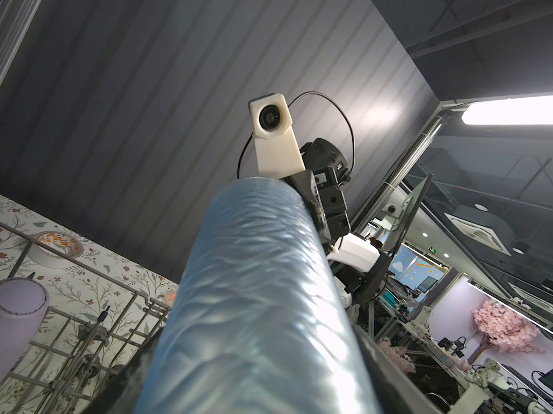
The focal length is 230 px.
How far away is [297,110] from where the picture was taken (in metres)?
0.68

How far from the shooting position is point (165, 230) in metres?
0.67

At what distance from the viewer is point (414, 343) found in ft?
9.56

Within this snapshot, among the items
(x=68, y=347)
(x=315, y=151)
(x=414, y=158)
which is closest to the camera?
(x=315, y=151)

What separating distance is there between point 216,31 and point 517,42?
3.13 metres

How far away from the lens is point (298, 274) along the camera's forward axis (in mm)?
80

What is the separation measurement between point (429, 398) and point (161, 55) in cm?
70.4

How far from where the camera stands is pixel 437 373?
2.56 meters

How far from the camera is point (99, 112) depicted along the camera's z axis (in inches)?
21.40

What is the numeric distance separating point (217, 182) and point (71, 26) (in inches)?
18.18

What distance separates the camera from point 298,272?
0.265ft

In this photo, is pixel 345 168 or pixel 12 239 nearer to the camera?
pixel 345 168

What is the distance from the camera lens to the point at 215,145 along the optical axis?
64.4 centimetres

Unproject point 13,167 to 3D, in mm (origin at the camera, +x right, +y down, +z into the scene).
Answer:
(-654, -91, 524)

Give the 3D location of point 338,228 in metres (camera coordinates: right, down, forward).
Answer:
(0.060, 0.020, 0.234)

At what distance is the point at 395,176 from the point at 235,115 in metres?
0.56

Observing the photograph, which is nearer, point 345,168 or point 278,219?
point 278,219
